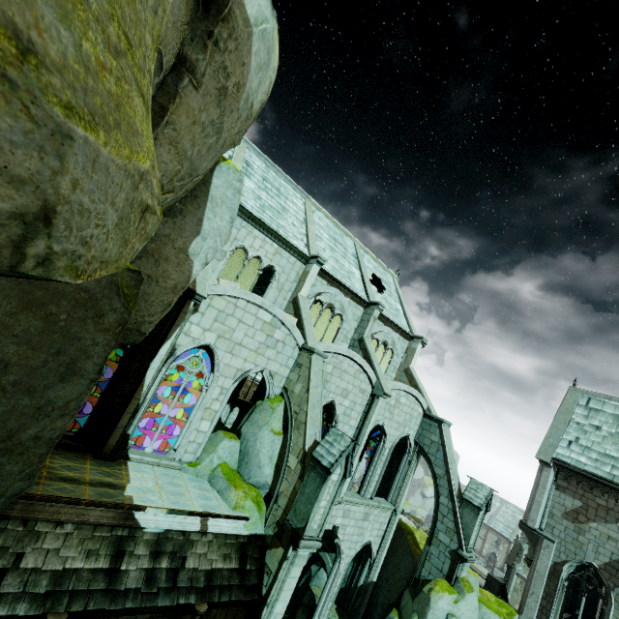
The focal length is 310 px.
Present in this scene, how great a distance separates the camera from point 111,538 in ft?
27.0

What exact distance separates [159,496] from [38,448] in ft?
20.7

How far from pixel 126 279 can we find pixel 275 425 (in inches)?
382

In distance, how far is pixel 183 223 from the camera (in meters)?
7.37

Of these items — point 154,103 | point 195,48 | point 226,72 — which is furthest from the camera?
point 226,72

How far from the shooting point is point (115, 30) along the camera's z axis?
1.07m

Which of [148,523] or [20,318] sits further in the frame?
[148,523]

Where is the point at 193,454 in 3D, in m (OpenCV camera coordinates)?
(-4.64, 5.81, 12.44)

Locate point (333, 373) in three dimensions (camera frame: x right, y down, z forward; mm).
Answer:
(1244, 3377, 16250)

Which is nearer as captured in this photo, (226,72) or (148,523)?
(226,72)

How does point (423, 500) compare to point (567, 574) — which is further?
point (423, 500)

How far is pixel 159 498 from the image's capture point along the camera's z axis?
9648 millimetres

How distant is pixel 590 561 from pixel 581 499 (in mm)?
2904

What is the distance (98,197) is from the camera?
3.27 ft

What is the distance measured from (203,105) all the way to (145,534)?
1095 centimetres

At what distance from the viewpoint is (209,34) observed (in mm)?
5445

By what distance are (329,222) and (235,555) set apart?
2104 cm

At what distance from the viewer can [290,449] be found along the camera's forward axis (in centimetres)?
1218

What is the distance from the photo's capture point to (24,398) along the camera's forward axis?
4.28 metres

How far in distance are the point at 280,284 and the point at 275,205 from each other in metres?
5.24

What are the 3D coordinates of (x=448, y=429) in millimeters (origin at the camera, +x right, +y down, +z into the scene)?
(9088, 7885, 20266)

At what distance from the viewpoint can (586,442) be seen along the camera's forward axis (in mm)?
19062

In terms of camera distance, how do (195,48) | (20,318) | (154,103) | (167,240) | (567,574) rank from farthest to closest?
(567,574) > (167,240) > (195,48) > (154,103) > (20,318)
